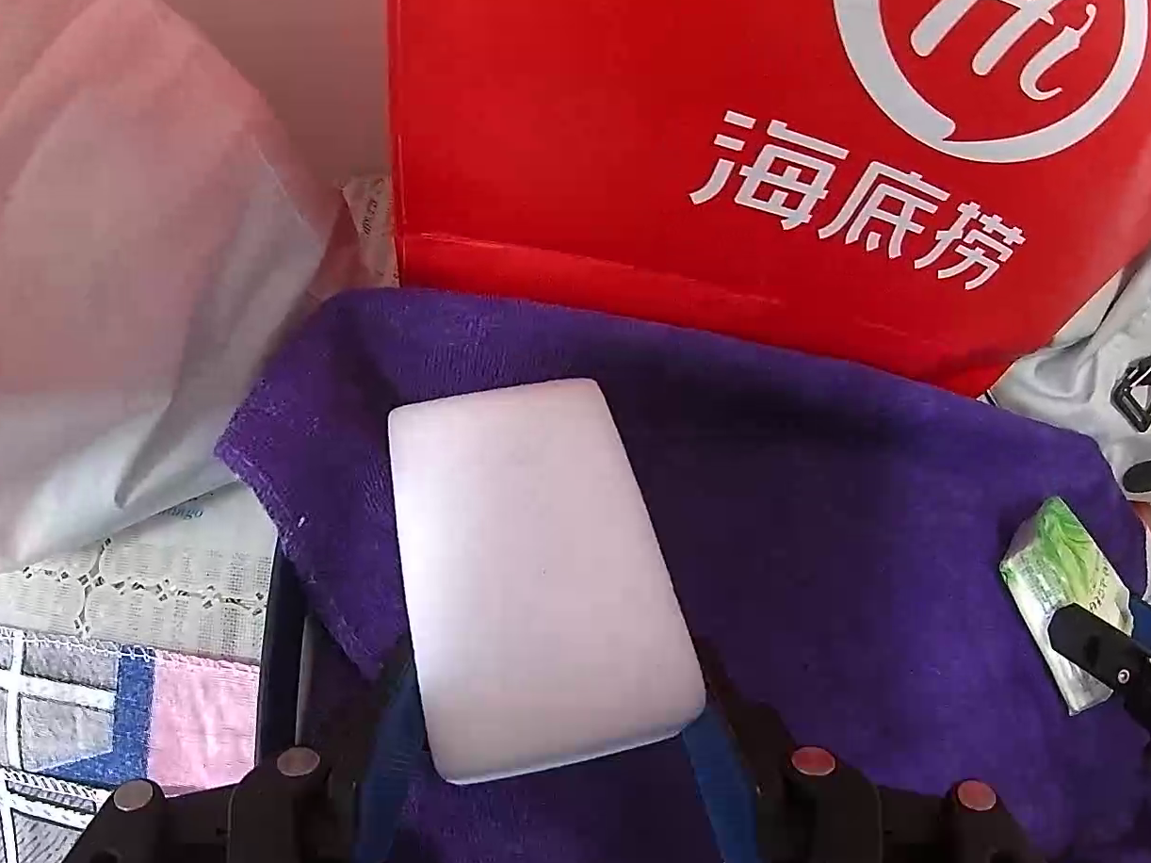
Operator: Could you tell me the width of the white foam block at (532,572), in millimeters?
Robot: 48 millimeters
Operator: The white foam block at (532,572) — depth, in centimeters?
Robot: 10.6 centimeters
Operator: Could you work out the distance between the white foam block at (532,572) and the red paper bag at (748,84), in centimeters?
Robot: 10.4 centimeters
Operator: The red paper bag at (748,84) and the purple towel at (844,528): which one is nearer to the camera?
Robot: the red paper bag
